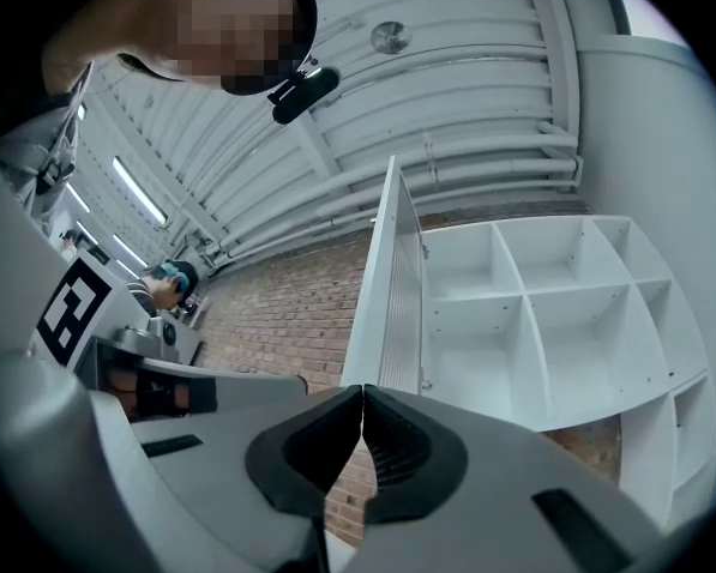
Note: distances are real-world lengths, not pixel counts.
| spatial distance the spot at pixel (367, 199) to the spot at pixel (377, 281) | 119.5 centimeters. |
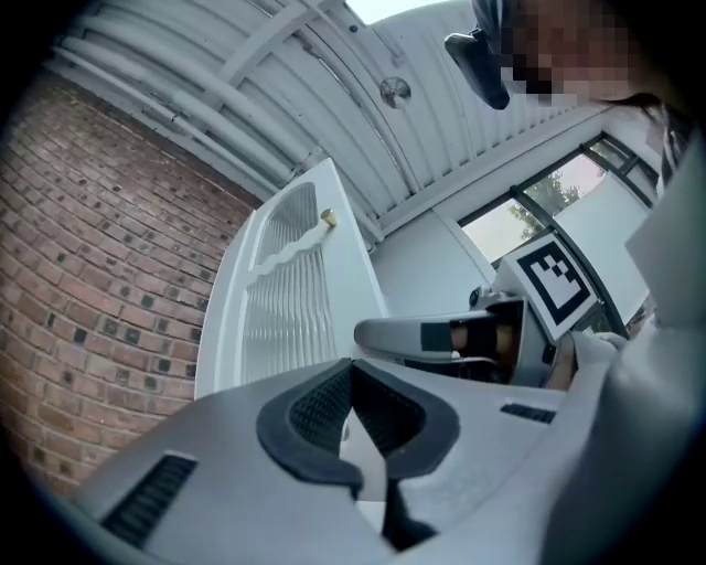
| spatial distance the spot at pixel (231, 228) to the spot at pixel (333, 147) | 105.7 centimeters. |
